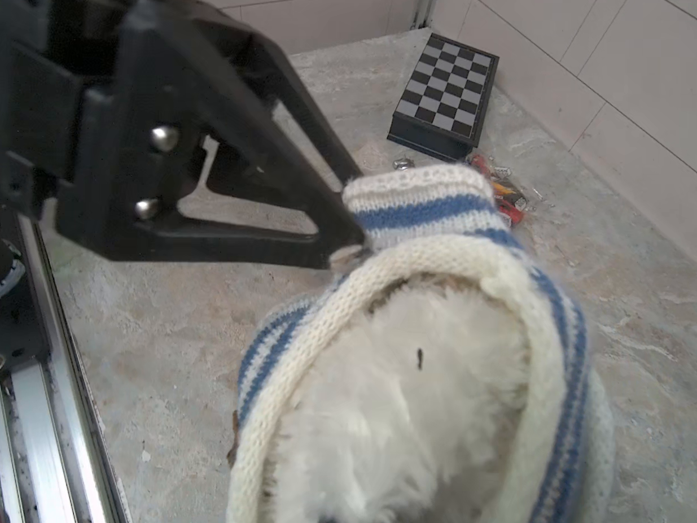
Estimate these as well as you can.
camera depth of the spot at (58, 511) (meters):
0.279
closer to viewer the spot at (334, 226) vs the spot at (189, 433):
spot at (334, 226)
depth order the spot at (343, 65) vs the spot at (0, 48) - farther:
spot at (343, 65)
the spot at (197, 232) range from camera (meters):
0.121
the spot at (640, 241) observed depth (meters):
0.530
